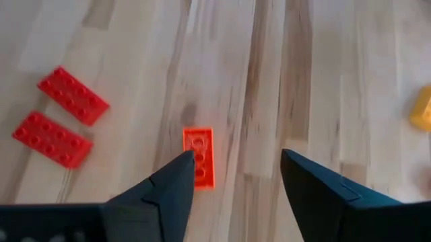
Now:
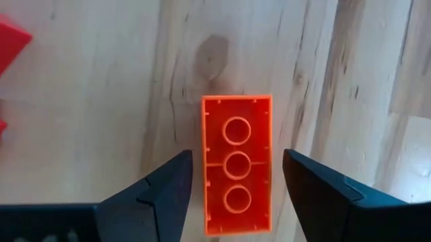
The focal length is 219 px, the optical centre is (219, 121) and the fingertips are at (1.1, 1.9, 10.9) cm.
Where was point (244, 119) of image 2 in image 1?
[202, 140]
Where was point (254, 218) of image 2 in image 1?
[207, 181]
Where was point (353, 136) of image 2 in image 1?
[259, 149]
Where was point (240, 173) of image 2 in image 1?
[200, 162]
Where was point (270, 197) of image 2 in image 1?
[213, 173]
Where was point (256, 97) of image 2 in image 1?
[205, 128]
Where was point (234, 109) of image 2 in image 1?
[197, 135]
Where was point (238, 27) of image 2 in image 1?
[201, 99]
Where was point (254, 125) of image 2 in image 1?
[205, 142]
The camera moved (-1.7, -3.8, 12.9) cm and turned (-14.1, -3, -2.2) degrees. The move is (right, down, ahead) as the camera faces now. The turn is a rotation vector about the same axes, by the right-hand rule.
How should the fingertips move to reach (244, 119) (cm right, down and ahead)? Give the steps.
Match in image 1: (202, 140)
Lens distortion: small
Without the rotation = (202, 140) rotated by (14.1, 3, 2.2) degrees = (214, 85)
Parallax in y = 85 − 119 = -34 px
Pixels from centre = 85 − 121 = -36 px
Depth = (focal length × move down − pixels from centre × move ahead) ÷ parallax = (219 × (-3.8) − (-36) × 12.9) ÷ (-34) = (-832.2 − (-464.4)) ÷ (-34) = -367.8 ÷ (-34) = 10.8 cm
Right of the camera = (x − centre x) × depth ÷ focal length = (244 − 219) × 10.8 ÷ 219 = 1.2 cm
Down from the camera = (y − centre y) × depth ÷ focal length = (119 − 121) × 10.8 ÷ 219 = -0.1 cm
Offset = (right, down, depth) − fingertips = (1.2, -0.1, 10.8) − (1.1, 1.9, 10.9) = (0.1, -2.0, -0.1) cm
Is that point where the fingertips would close? no
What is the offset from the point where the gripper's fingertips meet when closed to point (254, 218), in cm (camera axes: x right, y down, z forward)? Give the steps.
Match in image 1: (207, 181)
Lens distortion: small
Without the rotation = (207, 181) rotated by (14.1, 3, 2.2) degrees = (218, 125)
Parallax in y = 125 − 218 = -93 px
Pixels from centre = 125 − 121 = 4 px
Depth = (focal length × move down − pixels from centre × move ahead) ÷ parallax = (219 × (-3.8) − 4 × 12.9) ÷ (-93) = (-832.2 − 51.6) ÷ (-93) = -883.8 ÷ (-93) = 9.5 cm
Right of the camera = (x − centre x) × depth ÷ focal length = (254 − 219) × 9.5 ÷ 219 = 1.5 cm
Down from the camera = (y − centre y) × depth ÷ focal length = (218 − 121) × 9.5 ÷ 219 = 4.2 cm
Offset = (right, down, depth) − fingertips = (1.5, 4.2, 9.5) − (1.1, 1.9, 10.9) = (0.4, 2.3, -1.4) cm
Is that point where the fingertips would close? maybe
